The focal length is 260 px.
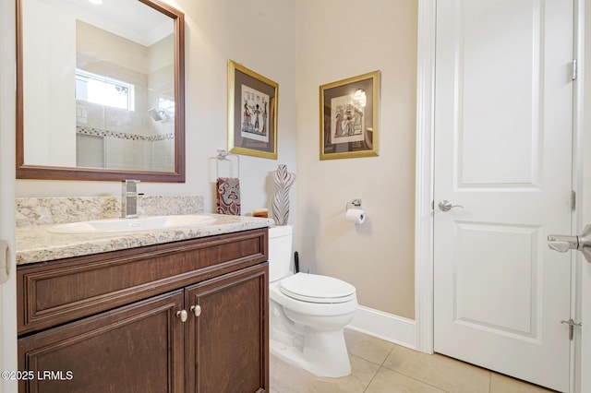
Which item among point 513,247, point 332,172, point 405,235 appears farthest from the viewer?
point 332,172

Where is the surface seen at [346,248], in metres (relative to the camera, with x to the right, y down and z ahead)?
(0.40, 0.41, 2.05)

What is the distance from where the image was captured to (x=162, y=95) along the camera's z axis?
54.4 inches

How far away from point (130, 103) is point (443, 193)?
1.83 meters

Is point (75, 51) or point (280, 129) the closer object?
point (75, 51)

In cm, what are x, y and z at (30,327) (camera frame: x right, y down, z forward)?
(-58, 29, 58)

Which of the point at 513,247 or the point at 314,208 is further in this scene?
the point at 314,208

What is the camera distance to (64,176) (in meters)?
1.06

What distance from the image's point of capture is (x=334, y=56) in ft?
6.91

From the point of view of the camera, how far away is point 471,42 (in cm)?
154

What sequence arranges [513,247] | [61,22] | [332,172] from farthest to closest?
1. [332,172]
2. [513,247]
3. [61,22]

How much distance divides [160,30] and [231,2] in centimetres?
61

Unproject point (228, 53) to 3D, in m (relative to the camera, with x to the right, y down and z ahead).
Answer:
(-0.44, -0.93, 1.71)

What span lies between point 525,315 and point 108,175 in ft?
7.28

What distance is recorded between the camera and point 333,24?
2104 mm

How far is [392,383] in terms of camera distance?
140 cm

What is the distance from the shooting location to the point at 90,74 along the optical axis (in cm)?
114

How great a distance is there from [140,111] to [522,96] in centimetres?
200

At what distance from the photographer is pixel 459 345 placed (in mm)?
1581

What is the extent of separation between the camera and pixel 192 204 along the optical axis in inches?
57.9

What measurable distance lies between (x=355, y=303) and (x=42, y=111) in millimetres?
1662

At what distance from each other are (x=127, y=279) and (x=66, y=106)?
2.77 ft

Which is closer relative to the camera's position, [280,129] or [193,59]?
[193,59]
